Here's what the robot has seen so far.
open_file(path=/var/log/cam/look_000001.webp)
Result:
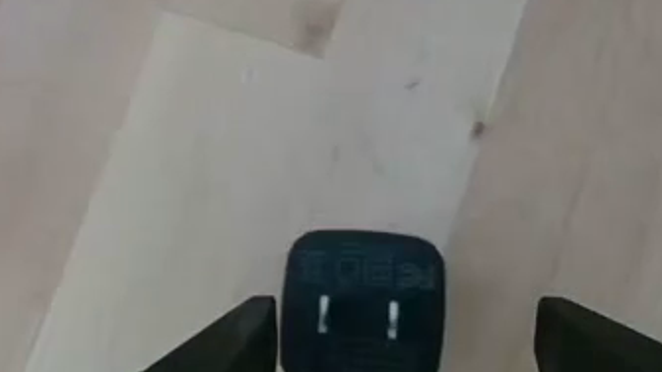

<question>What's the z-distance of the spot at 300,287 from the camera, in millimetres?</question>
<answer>121</answer>
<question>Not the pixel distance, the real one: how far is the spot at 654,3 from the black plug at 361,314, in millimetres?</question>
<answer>117</answer>
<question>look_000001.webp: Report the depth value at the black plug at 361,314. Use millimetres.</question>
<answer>118</answer>
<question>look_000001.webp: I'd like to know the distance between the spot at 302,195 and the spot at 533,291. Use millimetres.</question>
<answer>63</answer>
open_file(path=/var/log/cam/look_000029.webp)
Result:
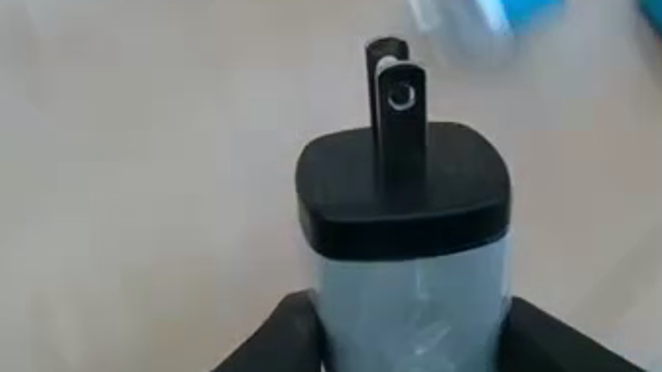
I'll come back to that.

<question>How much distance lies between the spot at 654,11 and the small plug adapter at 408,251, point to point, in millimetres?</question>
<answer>208</answer>
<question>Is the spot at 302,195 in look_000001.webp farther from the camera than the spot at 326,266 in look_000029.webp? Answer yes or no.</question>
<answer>yes</answer>
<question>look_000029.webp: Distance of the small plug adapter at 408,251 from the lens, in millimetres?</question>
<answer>84</answer>
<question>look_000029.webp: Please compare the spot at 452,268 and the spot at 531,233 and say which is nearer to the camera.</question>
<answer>spot at 452,268</answer>
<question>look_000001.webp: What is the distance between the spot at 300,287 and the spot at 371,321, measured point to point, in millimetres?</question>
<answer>15</answer>
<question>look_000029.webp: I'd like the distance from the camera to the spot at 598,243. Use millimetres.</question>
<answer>222</answer>
